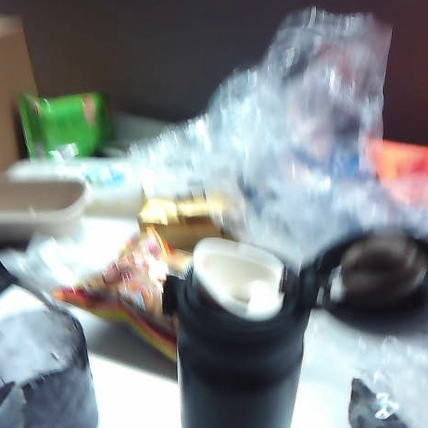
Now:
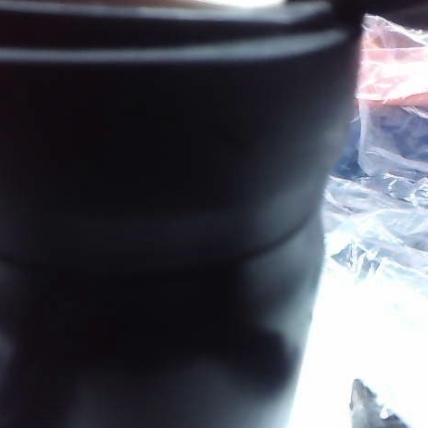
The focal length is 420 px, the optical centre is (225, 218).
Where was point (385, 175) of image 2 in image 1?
hidden
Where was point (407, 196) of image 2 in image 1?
hidden
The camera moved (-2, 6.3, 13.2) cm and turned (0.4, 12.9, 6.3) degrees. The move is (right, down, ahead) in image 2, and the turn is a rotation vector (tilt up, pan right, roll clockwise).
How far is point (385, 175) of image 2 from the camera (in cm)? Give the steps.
In image 1: hidden, so can't triangulate
Depth by eye ≈ 26.7 cm
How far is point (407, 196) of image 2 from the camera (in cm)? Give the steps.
In image 1: hidden, so can't triangulate
Depth by eye ≈ 25.6 cm
